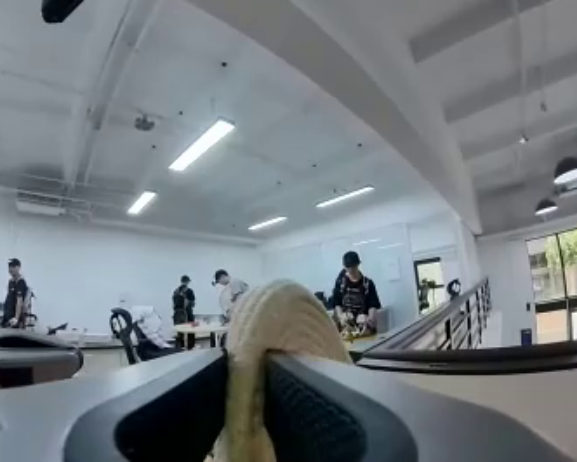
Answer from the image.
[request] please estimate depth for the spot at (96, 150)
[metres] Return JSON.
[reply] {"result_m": 3.49}
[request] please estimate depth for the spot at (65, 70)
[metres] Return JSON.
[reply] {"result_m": 1.92}
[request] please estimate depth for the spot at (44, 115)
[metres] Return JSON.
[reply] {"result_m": 2.43}
